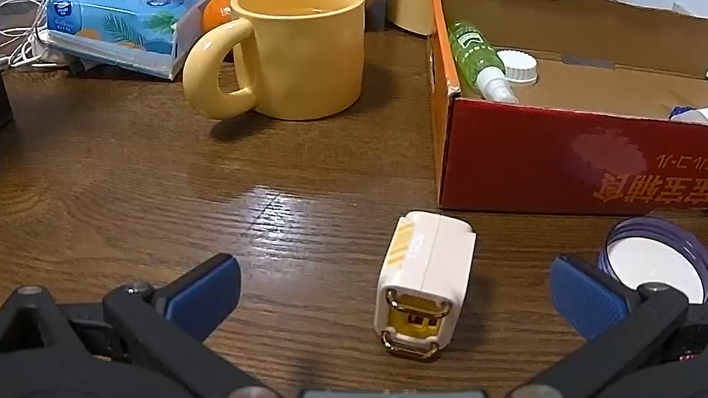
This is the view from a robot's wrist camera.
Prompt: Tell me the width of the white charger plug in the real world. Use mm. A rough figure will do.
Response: About 32 mm.

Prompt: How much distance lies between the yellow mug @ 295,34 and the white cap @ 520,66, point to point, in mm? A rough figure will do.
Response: I get 191 mm.

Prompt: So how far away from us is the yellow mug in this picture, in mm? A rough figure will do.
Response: About 295 mm from the camera.

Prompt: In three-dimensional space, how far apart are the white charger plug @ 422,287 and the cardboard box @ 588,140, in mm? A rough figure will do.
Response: Approximately 119 mm.

